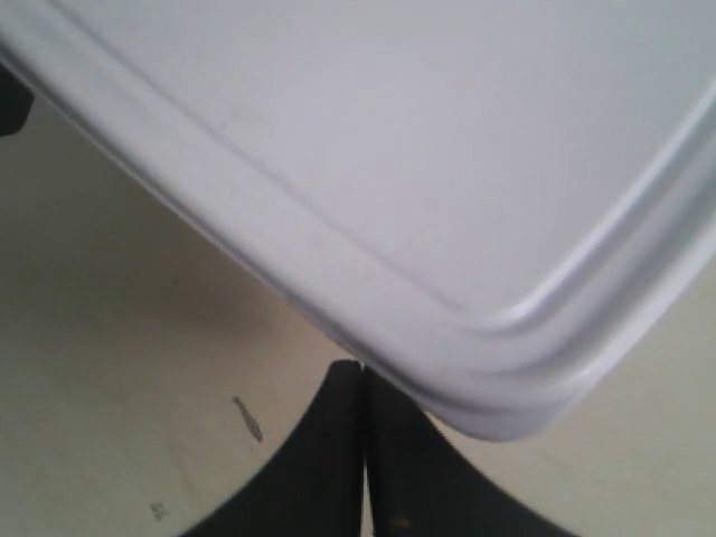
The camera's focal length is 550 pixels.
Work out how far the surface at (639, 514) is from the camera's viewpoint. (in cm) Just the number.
15.2
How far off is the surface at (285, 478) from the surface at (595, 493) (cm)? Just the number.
11.6
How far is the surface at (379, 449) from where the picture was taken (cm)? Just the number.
8.2
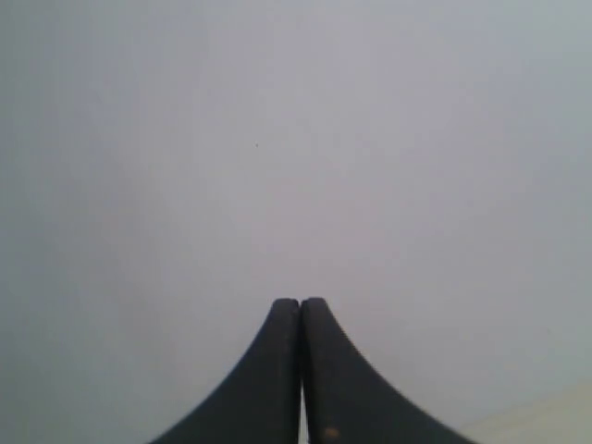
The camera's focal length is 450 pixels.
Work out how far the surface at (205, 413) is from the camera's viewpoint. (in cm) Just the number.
7.1
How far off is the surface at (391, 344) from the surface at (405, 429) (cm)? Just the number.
46.2
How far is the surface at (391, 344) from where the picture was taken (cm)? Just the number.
49.9
